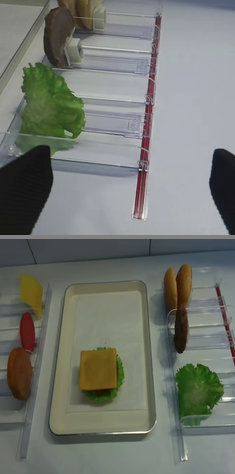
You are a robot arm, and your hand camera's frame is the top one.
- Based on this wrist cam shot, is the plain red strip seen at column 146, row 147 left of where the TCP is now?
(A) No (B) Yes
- A
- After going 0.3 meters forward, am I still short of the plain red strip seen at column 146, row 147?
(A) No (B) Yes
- A
